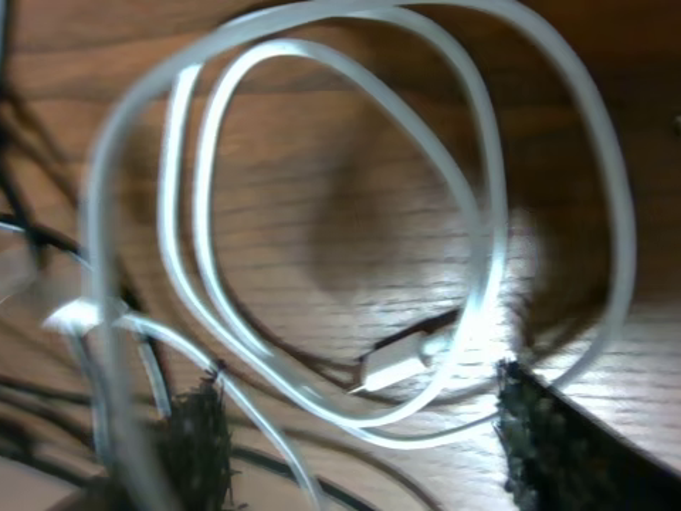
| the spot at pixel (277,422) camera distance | 14.8 cm |
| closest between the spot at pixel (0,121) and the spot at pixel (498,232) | the spot at pixel (498,232) |
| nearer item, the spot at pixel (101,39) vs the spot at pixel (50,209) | the spot at pixel (101,39) |
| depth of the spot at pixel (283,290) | 12.5 cm |
